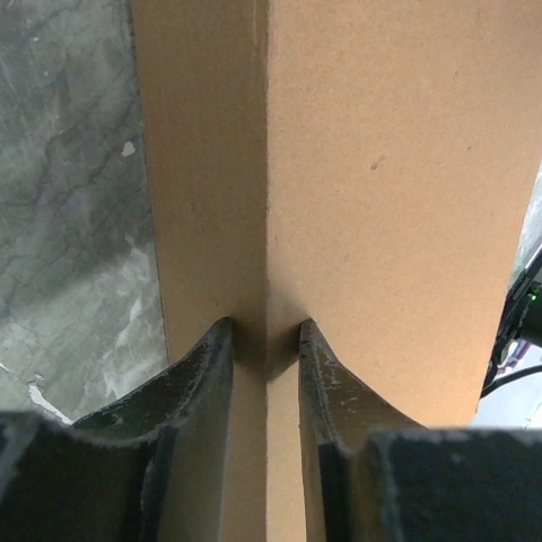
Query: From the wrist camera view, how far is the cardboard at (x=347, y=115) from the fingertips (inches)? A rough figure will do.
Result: 3
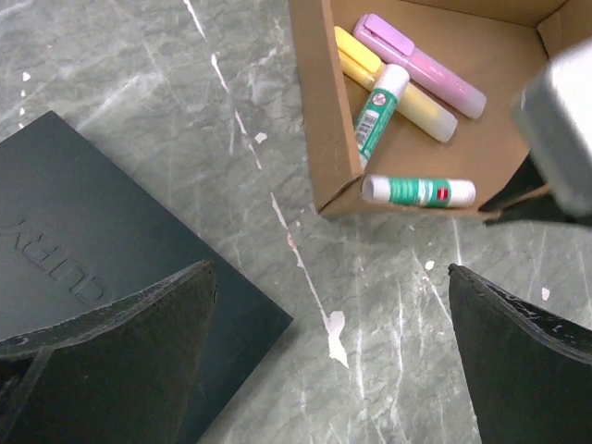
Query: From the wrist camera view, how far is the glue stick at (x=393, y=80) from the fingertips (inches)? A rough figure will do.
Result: 7
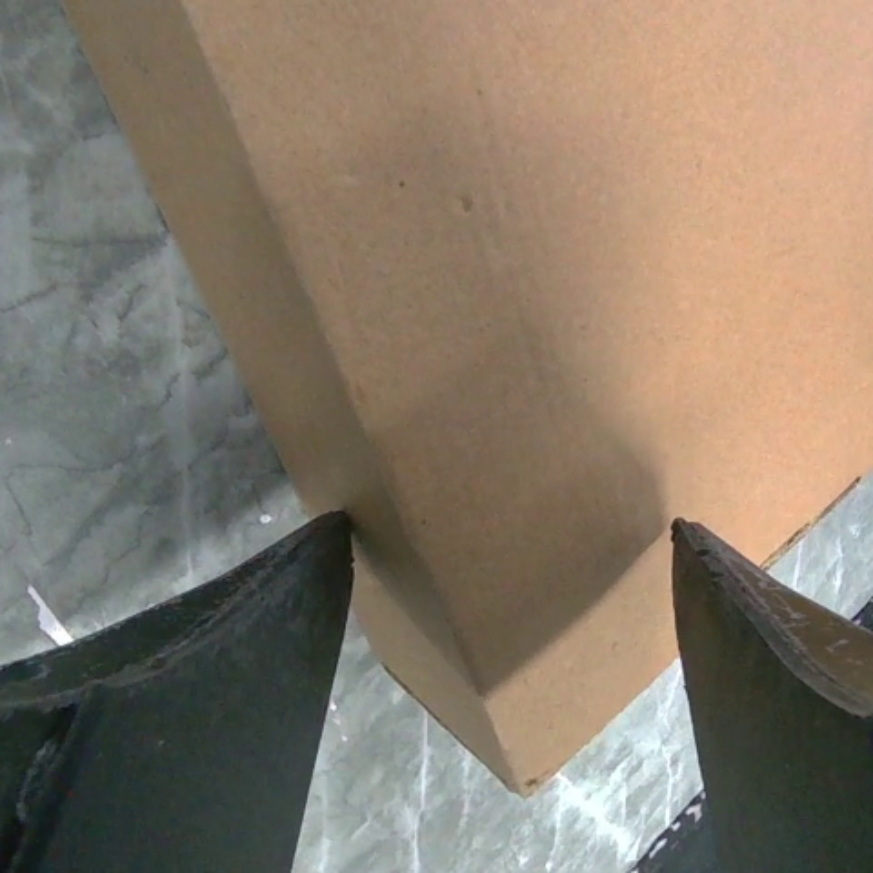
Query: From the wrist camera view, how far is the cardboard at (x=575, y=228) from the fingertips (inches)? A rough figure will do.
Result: 2
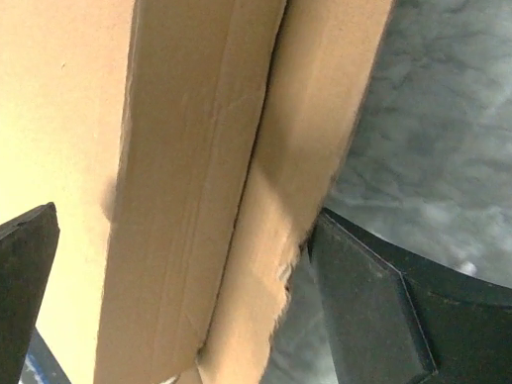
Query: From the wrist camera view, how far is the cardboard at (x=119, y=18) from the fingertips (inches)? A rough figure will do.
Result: 3
